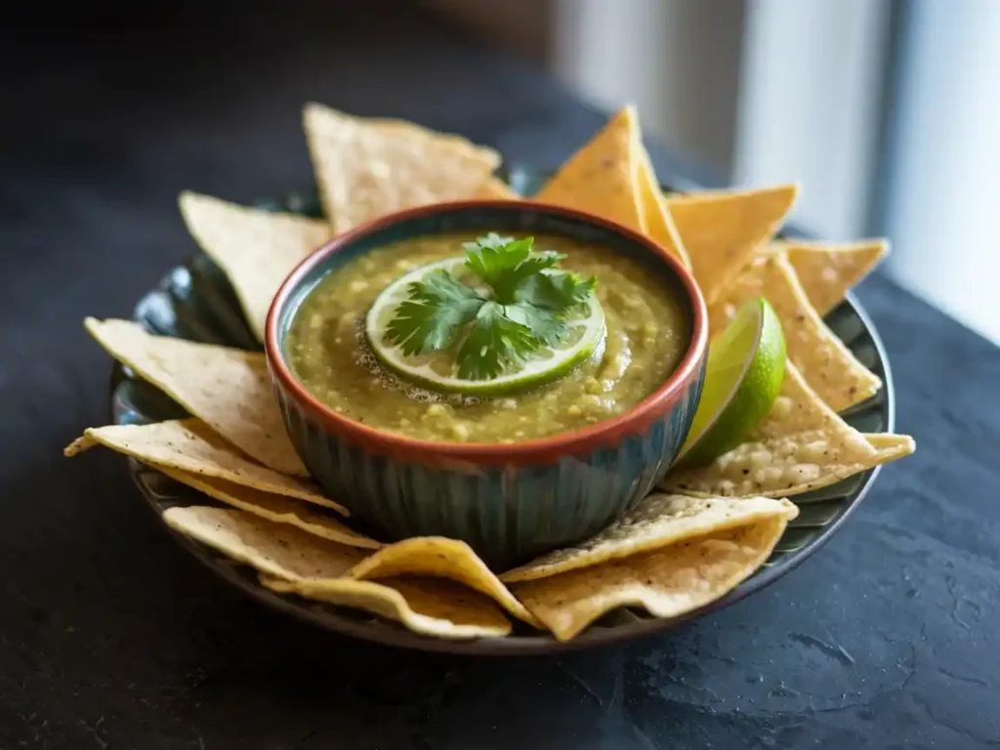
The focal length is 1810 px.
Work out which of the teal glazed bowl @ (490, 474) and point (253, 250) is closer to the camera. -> The teal glazed bowl @ (490, 474).
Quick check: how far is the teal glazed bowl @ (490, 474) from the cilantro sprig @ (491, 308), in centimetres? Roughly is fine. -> 5 centimetres.
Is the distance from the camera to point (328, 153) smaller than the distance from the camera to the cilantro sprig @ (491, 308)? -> No.
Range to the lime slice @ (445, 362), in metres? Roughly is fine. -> 0.43 metres.
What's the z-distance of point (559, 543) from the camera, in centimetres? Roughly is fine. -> 42 centimetres.
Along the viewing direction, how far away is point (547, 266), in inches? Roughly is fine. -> 18 inches.
